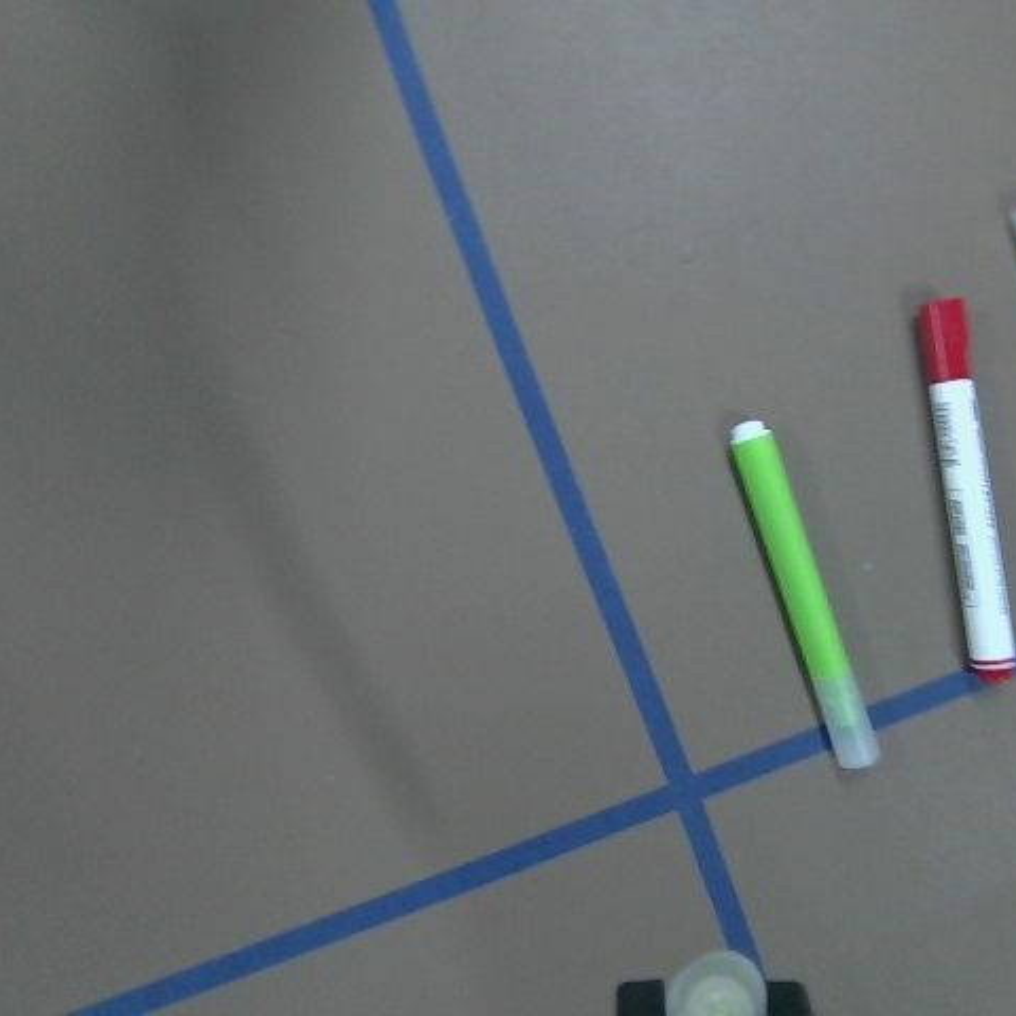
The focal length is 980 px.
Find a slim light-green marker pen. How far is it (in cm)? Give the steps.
Position in the image: (758, 460)
Edges: (745, 421), (862, 766)
Apparent size = sqrt((862 - 745)**2 + (766 - 421)**2) = 364 px
Physical size ~ 13.5 cm
Distance from the camera = focal length * physical size / apparent size = 980 * 13.5 / 364 = 36.3 cm
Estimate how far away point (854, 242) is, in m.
0.377
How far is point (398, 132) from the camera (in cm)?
36.3
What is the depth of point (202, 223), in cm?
35.6
